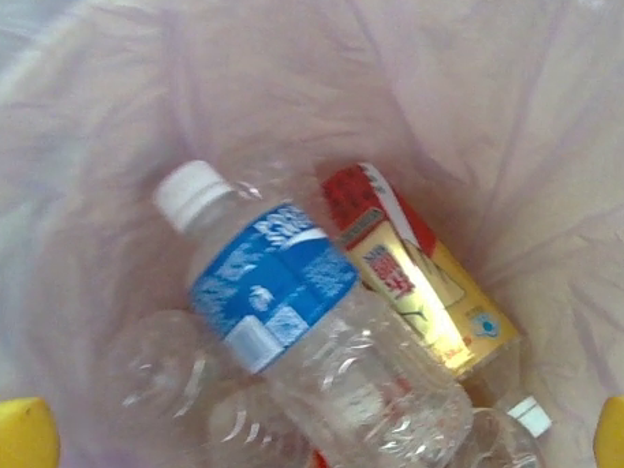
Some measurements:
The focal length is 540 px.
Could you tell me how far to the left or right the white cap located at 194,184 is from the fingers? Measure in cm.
5.4 cm left
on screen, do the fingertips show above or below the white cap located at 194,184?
below
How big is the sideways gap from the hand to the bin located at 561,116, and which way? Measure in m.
0.098 m right
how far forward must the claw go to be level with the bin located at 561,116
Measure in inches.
around 5.8 in
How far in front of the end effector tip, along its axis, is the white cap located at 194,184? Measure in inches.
around 5.7 in
